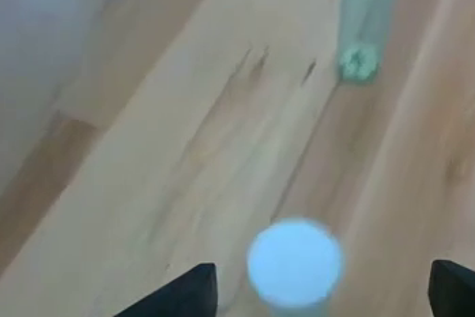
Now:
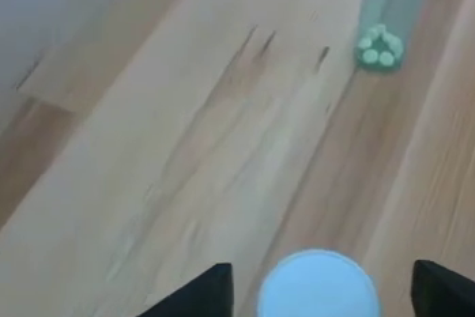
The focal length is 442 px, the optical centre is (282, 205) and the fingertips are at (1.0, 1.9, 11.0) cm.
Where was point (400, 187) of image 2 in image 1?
[375, 181]
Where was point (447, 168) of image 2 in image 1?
[415, 164]
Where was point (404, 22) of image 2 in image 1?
[378, 40]
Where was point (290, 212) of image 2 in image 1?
[282, 203]
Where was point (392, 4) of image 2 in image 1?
[368, 25]
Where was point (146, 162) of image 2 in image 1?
[159, 166]
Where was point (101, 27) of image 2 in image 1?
[119, 52]
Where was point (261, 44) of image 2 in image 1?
[257, 60]
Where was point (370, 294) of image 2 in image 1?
[346, 265]
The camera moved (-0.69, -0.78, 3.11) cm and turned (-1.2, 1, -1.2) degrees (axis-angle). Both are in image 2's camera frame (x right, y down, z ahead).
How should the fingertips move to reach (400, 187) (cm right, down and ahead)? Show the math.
In image 1: (375, 181)
Lens distortion: small
Without the rotation = (375, 181) rotated by (1.2, -1, 1.2) degrees = (368, 174)
Shift in x = 368 - 400 = -32 px
Pixels from centre = 368 - 282 = 86 px
Depth = (focal length · move right - pixels from centre · move ahead) / shift = (442 · (-0.69) - 86 · 3.11) / (-32) = (-304.98 - 267.46) / (-32) = -572.44 / (-32) = 17.9 cm
Right of the camera = (x - centre x) · depth / focal length = (400 - 282) · 17.9 / 442 = 4.8 cm
Down from the camera = (y - centre y) · depth / focal length = (187 - 205) · 17.9 / 442 = -0.7 cm
From the fingertips = (right, down, depth) - fingertips = (4.8, -0.7, 17.9) - (1.0, 1.9, 11.0) = (3.8, -2.6, 6.9) cm
Between the fingers? no
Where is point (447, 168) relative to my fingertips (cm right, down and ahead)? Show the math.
In image 1: (415, 164)
Lens distortion: small
Without the rotation = (415, 164) rotated by (1.2, -1, 1.2) degrees = (408, 158)
Shift in x = 408 - 447 = -39 px
Pixels from centre = 408 - 282 = 126 px
Depth = (focal length · move right - pixels from centre · move ahead) / shift = (442 · (-0.69) - 126 · 3.11) / (-39) = (-304.98 - 391.86) / (-39) = -696.84 / (-39) = 17.9 cm
Right of the camera = (x - centre x) · depth / focal length = (447 - 282) · 17.9 / 442 = 6.7 cm
Down from the camera = (y - centre y) · depth / focal length = (168 - 205) · 17.9 / 442 = -1.5 cm
From the fingertips = (right, down, depth) - fingertips = (6.7, -1.5, 17.9) - (1.0, 1.9, 11.0) = (5.7, -3.4, 6.9) cm
Between the fingers? no
